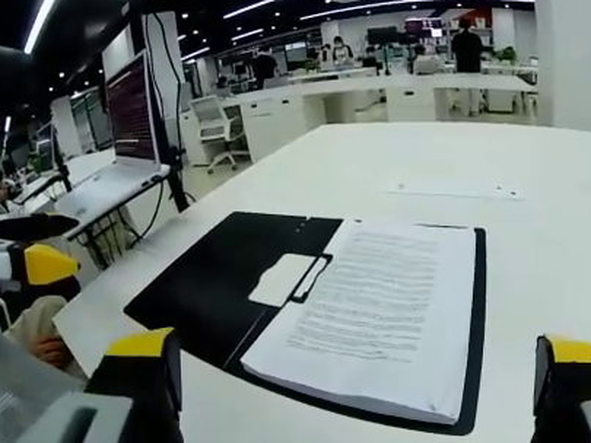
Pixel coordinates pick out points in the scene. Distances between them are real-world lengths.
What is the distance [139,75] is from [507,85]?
249.8 cm

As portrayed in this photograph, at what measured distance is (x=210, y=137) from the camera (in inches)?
128.79

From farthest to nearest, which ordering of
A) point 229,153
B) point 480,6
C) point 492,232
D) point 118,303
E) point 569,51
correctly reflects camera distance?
1. point 480,6
2. point 229,153
3. point 569,51
4. point 118,303
5. point 492,232

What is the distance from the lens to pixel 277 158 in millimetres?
943

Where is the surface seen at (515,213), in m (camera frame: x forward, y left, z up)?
(0.414, -0.359, 0.010)

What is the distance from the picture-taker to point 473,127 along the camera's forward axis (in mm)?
869

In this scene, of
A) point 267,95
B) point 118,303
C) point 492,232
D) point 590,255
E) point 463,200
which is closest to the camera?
point 590,255

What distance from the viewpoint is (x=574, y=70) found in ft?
4.879

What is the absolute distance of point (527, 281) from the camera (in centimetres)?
28.9

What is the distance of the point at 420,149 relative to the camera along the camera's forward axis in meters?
0.767

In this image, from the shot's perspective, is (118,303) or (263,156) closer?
(118,303)

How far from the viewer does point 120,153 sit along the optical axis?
0.742 meters

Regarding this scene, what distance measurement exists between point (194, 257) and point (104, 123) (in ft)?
18.884

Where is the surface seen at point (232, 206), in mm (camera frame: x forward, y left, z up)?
(684, 142, 33)

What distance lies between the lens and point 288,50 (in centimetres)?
551.3

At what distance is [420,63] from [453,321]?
12.803 ft

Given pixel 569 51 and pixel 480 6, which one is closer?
pixel 569 51

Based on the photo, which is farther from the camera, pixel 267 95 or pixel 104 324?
pixel 267 95

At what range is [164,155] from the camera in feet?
2.126

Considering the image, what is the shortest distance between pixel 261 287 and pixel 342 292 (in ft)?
0.382

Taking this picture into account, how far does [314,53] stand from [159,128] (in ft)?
19.211

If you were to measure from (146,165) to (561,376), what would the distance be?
70.1 centimetres

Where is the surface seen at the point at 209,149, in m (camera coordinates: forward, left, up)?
(3.521, 1.049, 0.839)
